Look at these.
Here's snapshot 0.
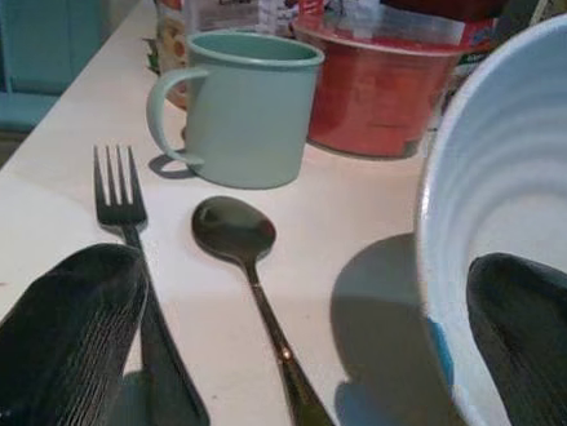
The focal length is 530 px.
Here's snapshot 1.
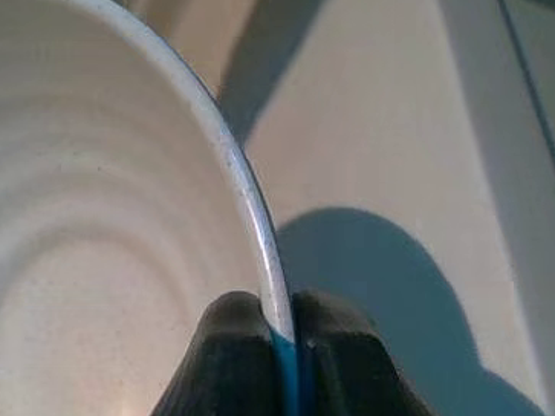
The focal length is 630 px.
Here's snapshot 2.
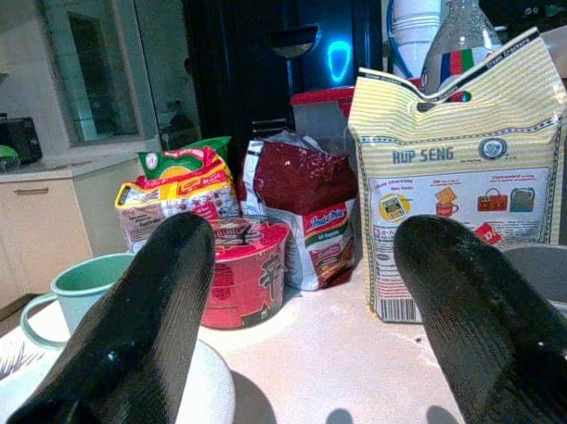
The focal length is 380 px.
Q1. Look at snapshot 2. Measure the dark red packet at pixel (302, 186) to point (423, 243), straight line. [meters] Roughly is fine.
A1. 0.31 meters

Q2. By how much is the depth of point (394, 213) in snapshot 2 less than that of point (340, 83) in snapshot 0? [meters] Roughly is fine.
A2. 0.07 meters

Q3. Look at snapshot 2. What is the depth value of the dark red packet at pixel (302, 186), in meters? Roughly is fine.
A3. 0.40 meters

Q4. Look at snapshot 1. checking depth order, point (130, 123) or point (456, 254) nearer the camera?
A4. Point (130, 123)

